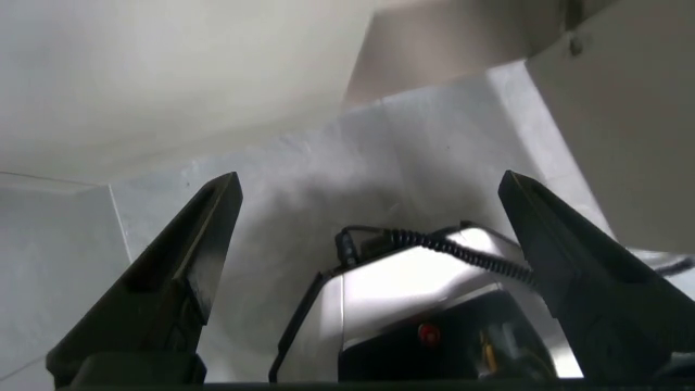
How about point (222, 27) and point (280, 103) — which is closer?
point (222, 27)

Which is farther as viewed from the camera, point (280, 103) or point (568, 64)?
point (568, 64)

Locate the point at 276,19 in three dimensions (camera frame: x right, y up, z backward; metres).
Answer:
(-0.042, 0.110, -0.214)

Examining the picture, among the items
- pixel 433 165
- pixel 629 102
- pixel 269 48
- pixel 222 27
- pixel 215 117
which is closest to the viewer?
pixel 222 27

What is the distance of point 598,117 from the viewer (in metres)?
0.553

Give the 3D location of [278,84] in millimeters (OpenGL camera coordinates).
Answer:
(-60, 103, -316)

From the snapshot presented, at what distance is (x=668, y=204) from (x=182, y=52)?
65.7cm

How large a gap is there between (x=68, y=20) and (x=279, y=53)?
130 mm

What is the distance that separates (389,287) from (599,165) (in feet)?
1.413

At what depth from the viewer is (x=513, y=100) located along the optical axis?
0.753 metres

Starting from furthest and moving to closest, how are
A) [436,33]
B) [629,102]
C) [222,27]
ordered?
1. [436,33]
2. [629,102]
3. [222,27]

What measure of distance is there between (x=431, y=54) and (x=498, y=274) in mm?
375

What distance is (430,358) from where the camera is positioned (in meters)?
0.473

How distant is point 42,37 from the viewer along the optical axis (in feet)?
0.532

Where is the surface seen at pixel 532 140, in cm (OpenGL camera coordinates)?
(40.3, 12.7, -75.6)

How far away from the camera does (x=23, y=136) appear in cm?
25.7

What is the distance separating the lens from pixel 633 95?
0.488m

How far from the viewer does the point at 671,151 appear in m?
0.475

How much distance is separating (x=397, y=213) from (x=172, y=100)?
510mm

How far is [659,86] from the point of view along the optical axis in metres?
0.453

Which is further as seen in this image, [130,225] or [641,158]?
[130,225]

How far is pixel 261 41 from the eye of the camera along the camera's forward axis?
235 millimetres

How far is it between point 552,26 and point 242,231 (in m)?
0.634
